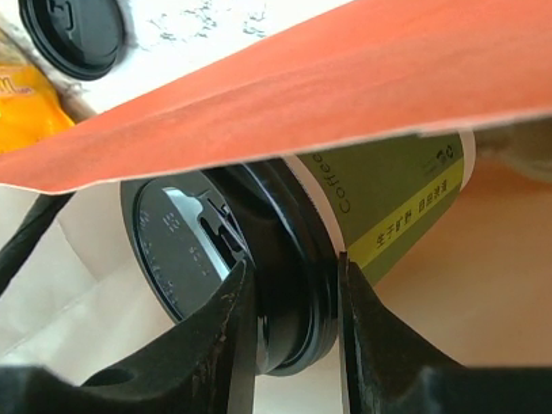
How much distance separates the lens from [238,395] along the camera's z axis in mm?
105

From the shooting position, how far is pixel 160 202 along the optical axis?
0.165 metres

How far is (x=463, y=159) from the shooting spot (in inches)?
7.77

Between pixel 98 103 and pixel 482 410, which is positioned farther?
pixel 98 103

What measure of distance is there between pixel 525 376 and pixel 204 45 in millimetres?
378

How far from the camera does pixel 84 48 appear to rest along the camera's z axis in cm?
43.8

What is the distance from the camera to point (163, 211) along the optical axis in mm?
165

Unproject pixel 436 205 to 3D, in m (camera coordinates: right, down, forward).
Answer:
(0.057, -0.001, 0.187)

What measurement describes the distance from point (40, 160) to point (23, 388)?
115mm

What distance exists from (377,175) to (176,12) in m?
0.272

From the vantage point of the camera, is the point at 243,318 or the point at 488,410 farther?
the point at 243,318

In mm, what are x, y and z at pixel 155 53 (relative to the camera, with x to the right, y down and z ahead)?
(-91, -117, 412)

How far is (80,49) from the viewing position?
17.39 inches

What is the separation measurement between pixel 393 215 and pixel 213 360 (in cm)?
9.8

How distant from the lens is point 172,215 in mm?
162

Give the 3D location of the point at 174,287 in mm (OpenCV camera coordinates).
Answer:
(-33, 27, 181)

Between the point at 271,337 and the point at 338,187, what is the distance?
0.148 ft

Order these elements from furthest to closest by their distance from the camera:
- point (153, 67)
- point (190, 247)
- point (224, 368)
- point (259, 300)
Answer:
point (153, 67) → point (190, 247) → point (259, 300) → point (224, 368)

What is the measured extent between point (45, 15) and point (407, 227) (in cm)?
38.5

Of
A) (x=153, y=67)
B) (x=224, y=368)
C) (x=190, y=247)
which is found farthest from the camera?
(x=153, y=67)

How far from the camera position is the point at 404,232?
0.174 meters

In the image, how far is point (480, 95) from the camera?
9.2 cm

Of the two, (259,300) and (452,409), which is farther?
(259,300)
